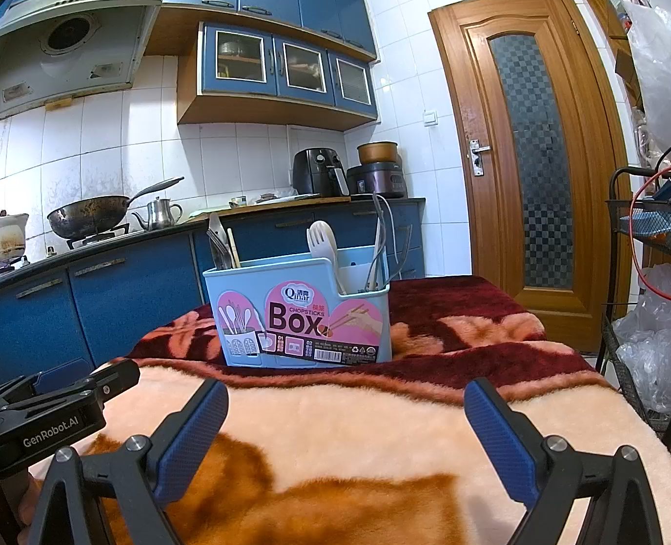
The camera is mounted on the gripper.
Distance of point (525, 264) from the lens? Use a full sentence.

Relative to the camera, point (525, 264) sits at a depth of 122.1 centimetres.

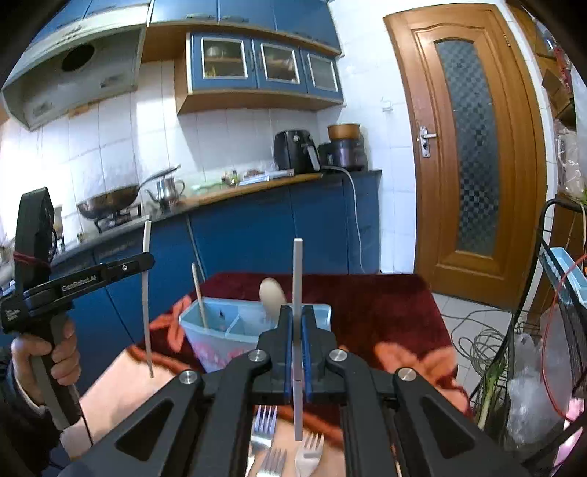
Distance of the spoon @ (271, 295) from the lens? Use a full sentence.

Relative to the camera, the spoon @ (271, 295) sits at a depth of 26.1 centimetres.

